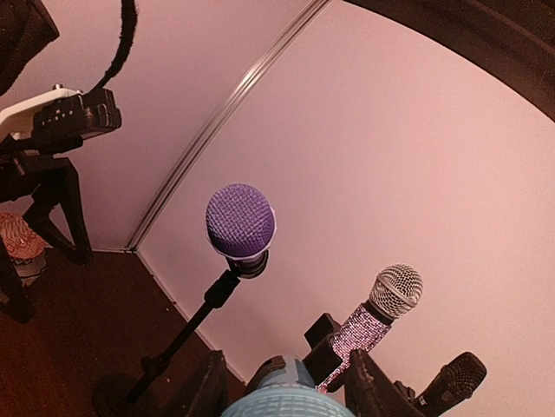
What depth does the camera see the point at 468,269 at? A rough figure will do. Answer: Approximately 51 cm.
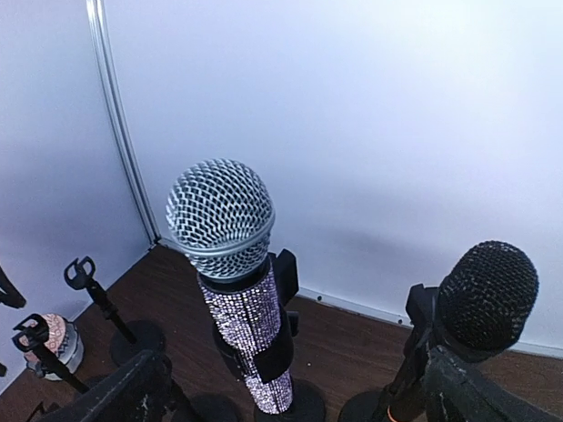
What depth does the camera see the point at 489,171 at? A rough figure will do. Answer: Approximately 35 cm.
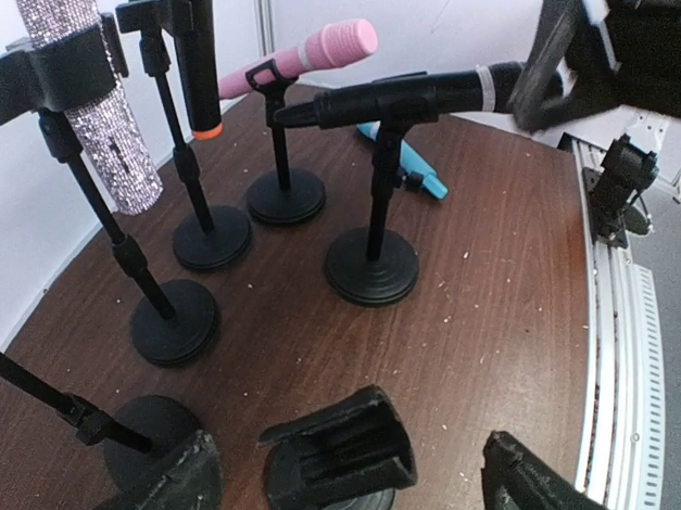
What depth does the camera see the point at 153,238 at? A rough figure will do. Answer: Approximately 47 cm.
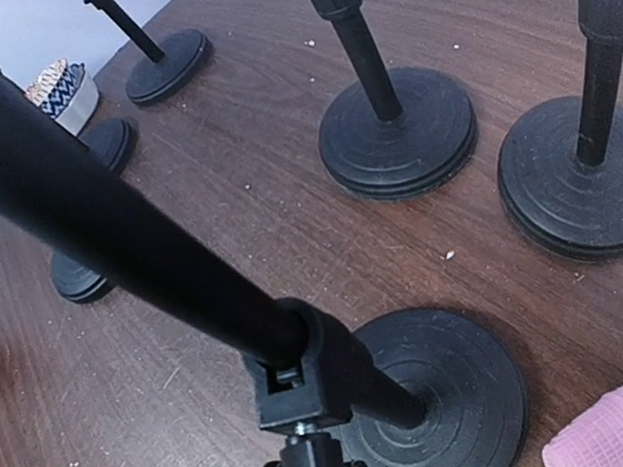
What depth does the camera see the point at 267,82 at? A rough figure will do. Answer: Approximately 38 cm.
